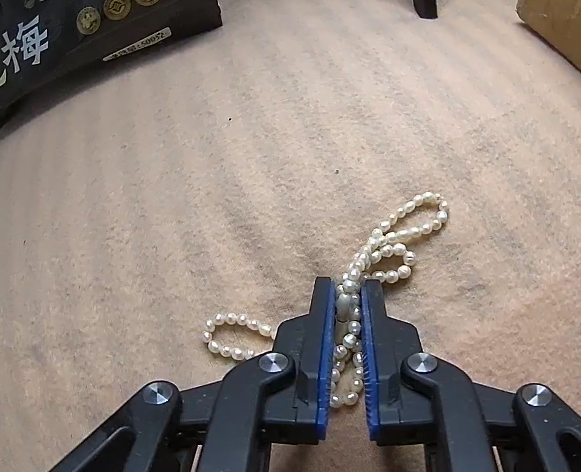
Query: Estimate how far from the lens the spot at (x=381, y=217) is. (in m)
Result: 0.132 m
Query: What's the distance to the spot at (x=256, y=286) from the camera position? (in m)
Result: 0.129 m
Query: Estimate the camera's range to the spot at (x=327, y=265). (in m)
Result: 0.128 m
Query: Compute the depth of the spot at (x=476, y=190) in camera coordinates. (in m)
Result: 0.131 m
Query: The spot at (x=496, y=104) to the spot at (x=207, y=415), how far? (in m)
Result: 0.168 m
